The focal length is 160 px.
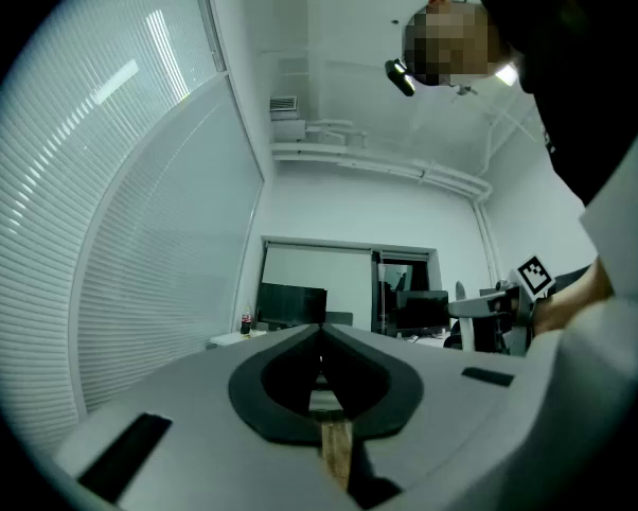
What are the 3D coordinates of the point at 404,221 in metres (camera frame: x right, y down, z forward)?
(1.067, -0.428, 1.829)

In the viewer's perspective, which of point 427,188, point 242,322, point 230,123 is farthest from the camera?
point 427,188

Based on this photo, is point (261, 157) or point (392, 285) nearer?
point (261, 157)

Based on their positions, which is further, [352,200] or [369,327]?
[352,200]

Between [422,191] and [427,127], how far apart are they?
0.919 metres

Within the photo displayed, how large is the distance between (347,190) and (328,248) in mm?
799

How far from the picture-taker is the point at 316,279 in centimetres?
172.6

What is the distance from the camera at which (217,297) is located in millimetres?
1028

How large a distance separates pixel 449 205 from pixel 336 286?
6.991ft

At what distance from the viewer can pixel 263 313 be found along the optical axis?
1.345 meters

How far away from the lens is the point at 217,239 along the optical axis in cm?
99.2

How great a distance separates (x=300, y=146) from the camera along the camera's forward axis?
1592mm

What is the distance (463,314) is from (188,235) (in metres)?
1.084

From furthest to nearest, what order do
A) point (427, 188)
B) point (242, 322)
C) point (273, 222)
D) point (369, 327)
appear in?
point (427, 188), point (273, 222), point (369, 327), point (242, 322)

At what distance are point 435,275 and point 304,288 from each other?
5.228ft

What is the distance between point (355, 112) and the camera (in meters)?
1.623

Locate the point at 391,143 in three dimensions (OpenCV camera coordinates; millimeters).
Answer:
(1020, -1567, 1839)

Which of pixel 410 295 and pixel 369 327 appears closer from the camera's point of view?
pixel 410 295

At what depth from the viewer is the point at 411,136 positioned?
171.6cm

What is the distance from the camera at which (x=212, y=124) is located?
68.1cm

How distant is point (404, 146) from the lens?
184.6cm

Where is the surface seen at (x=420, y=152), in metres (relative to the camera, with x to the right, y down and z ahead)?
(1.512, -1.536, 1.882)

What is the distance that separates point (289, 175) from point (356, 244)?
4.146 ft
